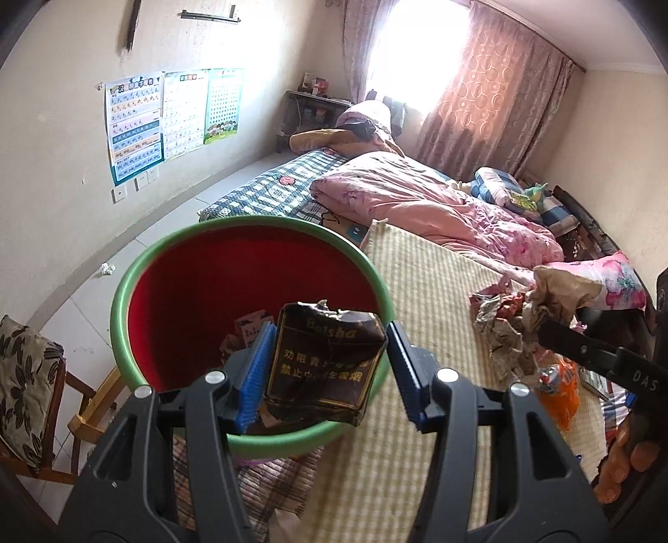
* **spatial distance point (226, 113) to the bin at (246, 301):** 1866 millimetres.
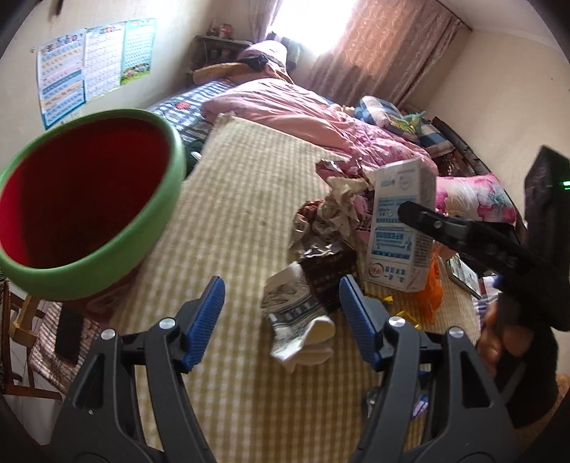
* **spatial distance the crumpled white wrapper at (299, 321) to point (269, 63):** 1745 millimetres.
